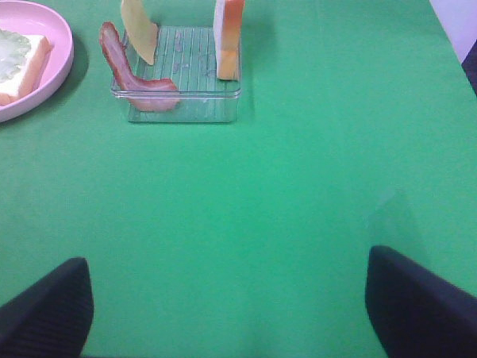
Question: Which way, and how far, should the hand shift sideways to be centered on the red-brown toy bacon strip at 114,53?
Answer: 10.3 cm left

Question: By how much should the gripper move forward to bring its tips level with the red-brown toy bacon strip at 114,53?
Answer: 32.1 cm

